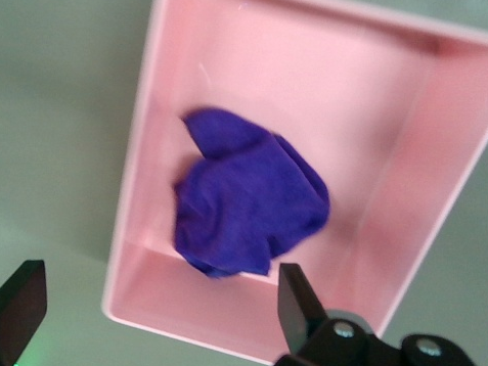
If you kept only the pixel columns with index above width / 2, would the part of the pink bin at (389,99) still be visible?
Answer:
yes
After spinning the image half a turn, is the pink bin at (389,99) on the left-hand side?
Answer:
yes
